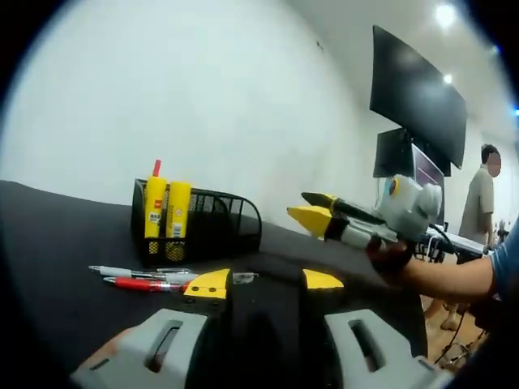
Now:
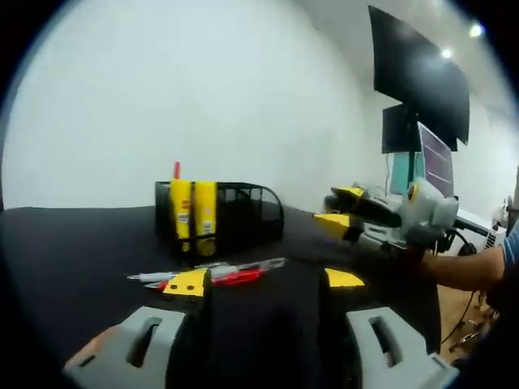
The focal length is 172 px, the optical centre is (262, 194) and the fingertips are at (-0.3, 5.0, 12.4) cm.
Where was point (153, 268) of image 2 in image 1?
[118, 264]
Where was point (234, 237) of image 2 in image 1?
[206, 244]
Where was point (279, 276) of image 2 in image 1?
[251, 291]
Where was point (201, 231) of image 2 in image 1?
[171, 234]
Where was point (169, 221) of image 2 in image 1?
[140, 220]
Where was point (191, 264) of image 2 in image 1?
[154, 266]
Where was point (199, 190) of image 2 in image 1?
[173, 191]
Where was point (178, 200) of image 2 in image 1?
[151, 199]
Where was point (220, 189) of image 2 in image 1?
[200, 195]
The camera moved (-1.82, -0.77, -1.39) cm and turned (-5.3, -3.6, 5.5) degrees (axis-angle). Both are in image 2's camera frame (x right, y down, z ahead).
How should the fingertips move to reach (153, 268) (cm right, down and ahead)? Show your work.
Match in image 1: (118, 264)
Lens distortion: too large to triangulate
Depth ~ 17.0 cm
Right of the camera ~ -13.7 cm
Down from the camera ~ 9.4 cm
From the fingertips = (right, down, depth) - fingertips = (-13.7, 9.4, 17.0) - (-0.3, 5.0, 12.4) = (-13.4, 4.4, 4.6) cm
Would closing now pinch that exact spot? no
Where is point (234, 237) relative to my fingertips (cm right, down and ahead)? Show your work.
Match in image 1: (206, 244)
Lens distortion: too large to triangulate
Depth ~ 27.8 cm
Right of the camera ~ -4.7 cm
Down from the camera ~ 7.1 cm
From the fingertips = (right, down, depth) - fingertips = (-4.7, 7.1, 27.8) - (-0.3, 5.0, 12.4) = (-4.4, 2.1, 15.4) cm
Would closing now pinch that exact spot? no
